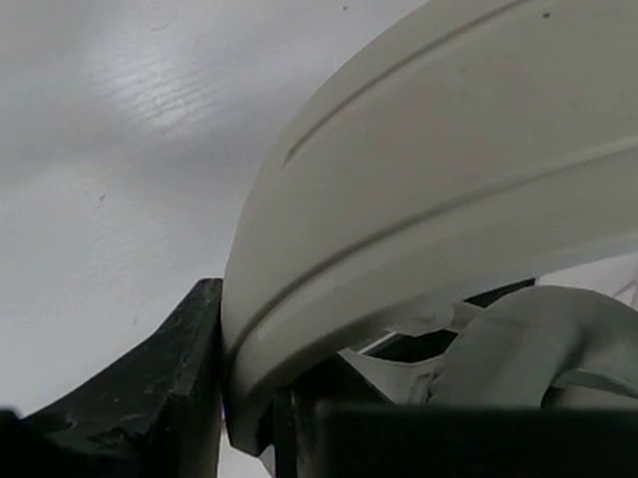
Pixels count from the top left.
Tell me the distance from the camera to the headband @ (505,148). [centimetres] -> The depth is 7.4cm.
Tell me the distance from the camera to the surface at (136,56). [centimetres] -> The depth is 29.7cm.
Tell me the distance from the camera to the surface at (517,162). [centimetres] -> The depth is 7.3cm.
Tell me the distance from the camera to the surface at (13,383). [centimetres] -> The depth is 33.4cm.
Tell me the distance from the camera to the surface at (167,299). [centimetres] -> The depth is 37.2cm.
Tell me the distance from the camera to the surface at (492,214). [centimetres] -> The depth is 7.3cm.
Between the headband @ (505,148) and the surface at (13,383), how far is it in centimetres? -> 32.3cm or so.
How much farther into the scene does the surface at (160,124) lie than the surface at (352,270) in centimetres? -> I'd say 23.7cm.
